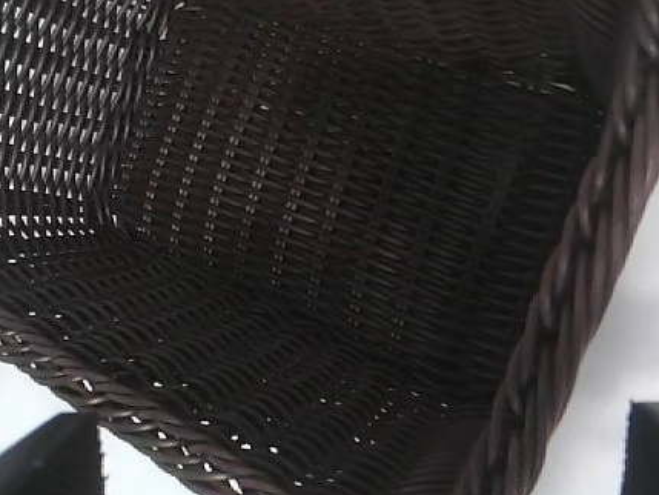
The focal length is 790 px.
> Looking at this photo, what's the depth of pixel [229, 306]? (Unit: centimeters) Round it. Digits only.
34
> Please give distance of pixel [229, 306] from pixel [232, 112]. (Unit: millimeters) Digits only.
98
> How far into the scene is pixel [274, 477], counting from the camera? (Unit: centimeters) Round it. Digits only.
22
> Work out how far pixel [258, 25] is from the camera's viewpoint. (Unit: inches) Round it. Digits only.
15
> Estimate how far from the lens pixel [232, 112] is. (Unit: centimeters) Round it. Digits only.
38
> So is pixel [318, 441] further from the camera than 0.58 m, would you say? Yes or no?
No
